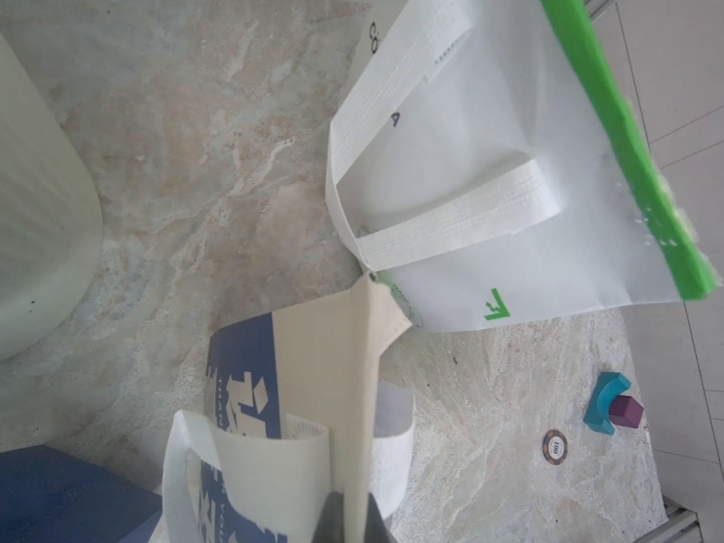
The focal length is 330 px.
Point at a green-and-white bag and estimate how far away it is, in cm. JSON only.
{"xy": [500, 197], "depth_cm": 15.9}
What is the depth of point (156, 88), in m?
0.315
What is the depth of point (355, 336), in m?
0.085
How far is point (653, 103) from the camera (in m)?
0.453
